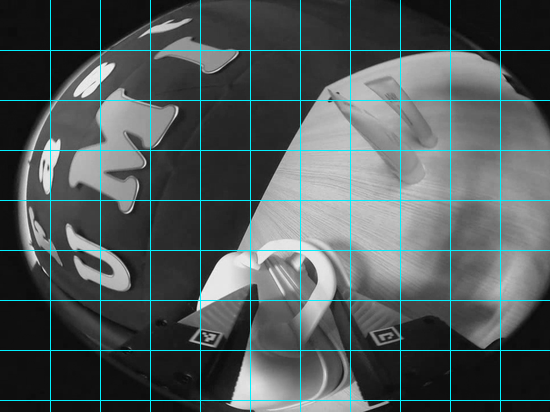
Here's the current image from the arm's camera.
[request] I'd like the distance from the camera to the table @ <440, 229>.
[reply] I'd say 14.2 cm.
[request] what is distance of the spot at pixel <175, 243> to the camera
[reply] Maybe 54.2 cm.
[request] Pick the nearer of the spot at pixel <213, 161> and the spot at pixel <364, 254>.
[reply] The spot at pixel <364, 254> is nearer.
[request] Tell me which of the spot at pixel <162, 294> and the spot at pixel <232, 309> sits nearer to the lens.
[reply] The spot at pixel <232, 309> is nearer.
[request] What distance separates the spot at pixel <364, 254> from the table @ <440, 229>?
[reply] Best guess: 11.4 cm.
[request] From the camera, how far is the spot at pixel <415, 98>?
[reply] Estimated at 22.1 cm.
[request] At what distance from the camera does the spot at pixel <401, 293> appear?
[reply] Around 15.1 cm.
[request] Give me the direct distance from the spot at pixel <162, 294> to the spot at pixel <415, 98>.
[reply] Around 103.4 cm.
